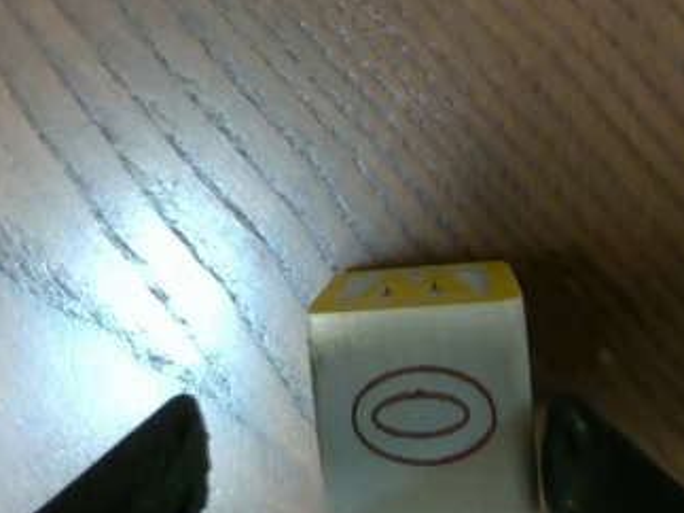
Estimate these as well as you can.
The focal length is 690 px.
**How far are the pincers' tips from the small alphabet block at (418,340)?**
0.018m.

